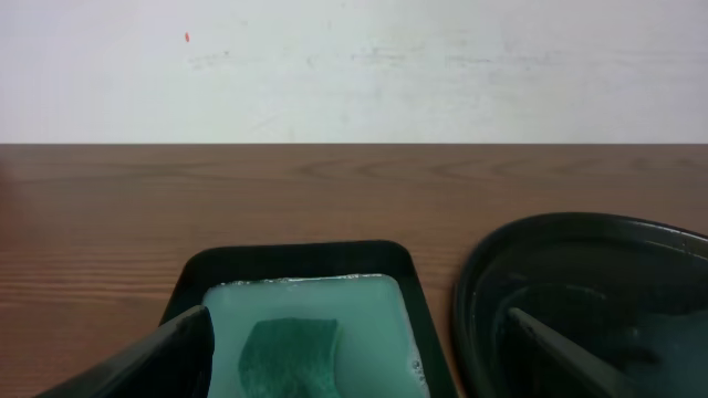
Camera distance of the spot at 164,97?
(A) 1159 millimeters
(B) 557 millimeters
B
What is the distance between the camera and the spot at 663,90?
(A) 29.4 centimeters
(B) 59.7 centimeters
B
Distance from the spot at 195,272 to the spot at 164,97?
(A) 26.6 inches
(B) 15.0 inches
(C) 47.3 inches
B
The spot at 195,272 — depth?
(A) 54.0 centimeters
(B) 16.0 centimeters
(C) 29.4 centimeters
C
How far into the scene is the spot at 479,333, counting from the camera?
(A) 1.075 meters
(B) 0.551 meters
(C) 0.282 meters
C
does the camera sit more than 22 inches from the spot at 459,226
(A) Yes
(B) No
B
